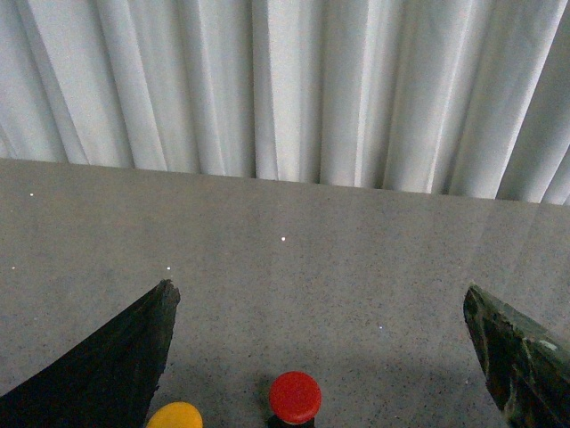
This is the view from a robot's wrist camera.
The difference in camera distance, point <270, 76> minus the red button at <294, 397>, is 33 centimeters.
Depth-wise, of point <310, 327> and the yellow button at <175, 415>, the nearer is the yellow button at <175, 415>.
The estimated depth of point <526, 366> from the camera is 8 centimeters.
From the camera's viewpoint, the farther of point <389, 185> and point <163, 218> is point <389, 185>.
The estimated depth of point <292, 149> from the camera is 67 centimeters.
The straight-line distance between point <389, 185> and the red button at <294, 397> is 52 centimeters.
From the viewpoint of this photo, point <219, 218> is 59 centimeters away.
A string stretched from the yellow button at <175, 415> to point <526, 366> would measure 23 centimeters.
